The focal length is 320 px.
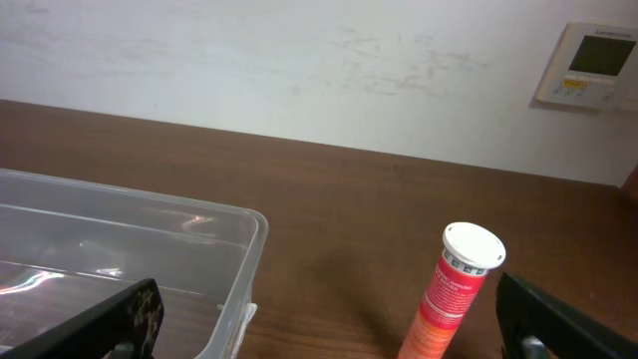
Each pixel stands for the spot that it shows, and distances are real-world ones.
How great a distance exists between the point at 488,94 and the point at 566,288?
0.34 meters

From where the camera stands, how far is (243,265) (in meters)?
0.20

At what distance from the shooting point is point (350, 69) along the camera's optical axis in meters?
0.56

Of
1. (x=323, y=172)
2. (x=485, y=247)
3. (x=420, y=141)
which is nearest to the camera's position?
(x=485, y=247)

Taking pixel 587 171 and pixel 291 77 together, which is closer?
pixel 291 77

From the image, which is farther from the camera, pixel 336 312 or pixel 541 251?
pixel 541 251

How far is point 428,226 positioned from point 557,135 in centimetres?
35.7

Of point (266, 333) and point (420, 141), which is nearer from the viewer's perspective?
point (266, 333)

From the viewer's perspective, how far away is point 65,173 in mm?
440

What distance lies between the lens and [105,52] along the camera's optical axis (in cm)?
57.3

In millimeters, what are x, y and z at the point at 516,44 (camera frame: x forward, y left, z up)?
(517, -324, 216)

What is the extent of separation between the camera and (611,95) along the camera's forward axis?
539 millimetres

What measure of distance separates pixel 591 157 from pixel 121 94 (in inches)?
35.17

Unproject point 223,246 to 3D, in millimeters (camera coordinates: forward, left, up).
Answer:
(260, 74, -55)

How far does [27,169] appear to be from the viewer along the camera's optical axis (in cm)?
43.9

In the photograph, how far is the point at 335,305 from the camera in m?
0.30

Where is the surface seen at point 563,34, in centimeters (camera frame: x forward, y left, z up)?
(50.2, -38.9, 22.6)

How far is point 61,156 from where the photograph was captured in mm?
478

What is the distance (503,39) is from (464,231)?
466 millimetres

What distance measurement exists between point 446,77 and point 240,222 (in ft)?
1.52

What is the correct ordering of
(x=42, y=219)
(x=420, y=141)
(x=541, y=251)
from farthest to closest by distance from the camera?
(x=420, y=141) > (x=541, y=251) > (x=42, y=219)

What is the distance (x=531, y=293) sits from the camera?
0.08 meters

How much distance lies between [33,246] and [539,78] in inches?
28.11
